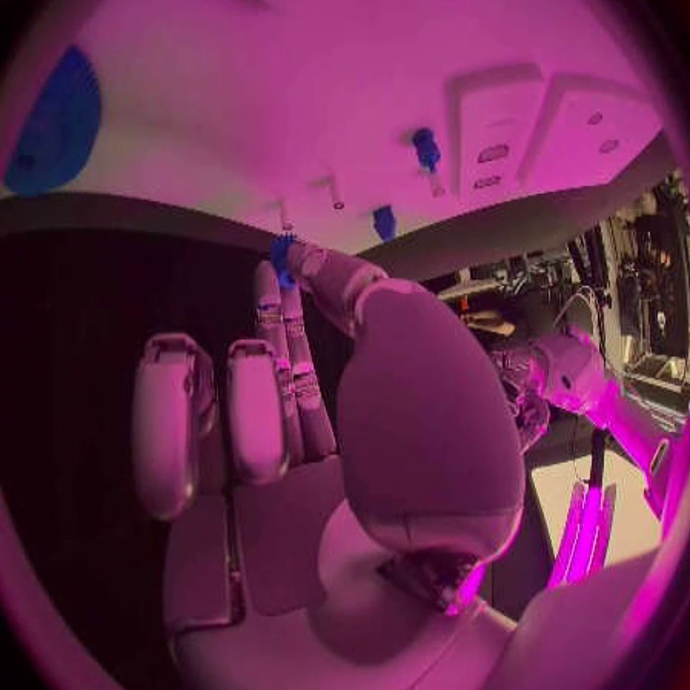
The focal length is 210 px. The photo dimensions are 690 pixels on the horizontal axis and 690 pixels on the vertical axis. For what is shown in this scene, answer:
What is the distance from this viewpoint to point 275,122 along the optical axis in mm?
74

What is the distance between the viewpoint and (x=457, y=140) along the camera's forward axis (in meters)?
0.095

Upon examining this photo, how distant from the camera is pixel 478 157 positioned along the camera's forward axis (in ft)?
0.339

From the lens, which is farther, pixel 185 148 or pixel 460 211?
pixel 460 211

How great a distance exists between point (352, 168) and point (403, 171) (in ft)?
0.133

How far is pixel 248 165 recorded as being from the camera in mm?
94

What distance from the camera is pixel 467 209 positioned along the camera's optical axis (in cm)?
19.3

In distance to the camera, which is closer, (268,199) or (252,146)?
(252,146)

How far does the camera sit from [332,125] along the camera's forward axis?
0.276 ft

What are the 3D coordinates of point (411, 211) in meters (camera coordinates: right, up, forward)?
(0.069, 0.110, 0.190)

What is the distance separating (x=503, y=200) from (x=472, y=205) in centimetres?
4.1

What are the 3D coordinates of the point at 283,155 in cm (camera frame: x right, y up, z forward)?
(-3.5, 8.7, 9.6)

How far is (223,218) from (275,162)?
0.064 m

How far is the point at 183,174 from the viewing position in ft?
0.257

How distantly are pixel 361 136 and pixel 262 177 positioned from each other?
0.064m

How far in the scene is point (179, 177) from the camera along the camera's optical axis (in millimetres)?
78

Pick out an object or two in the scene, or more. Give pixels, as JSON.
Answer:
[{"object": "white board", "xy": [283, 96]}]

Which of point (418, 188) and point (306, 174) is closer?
point (306, 174)
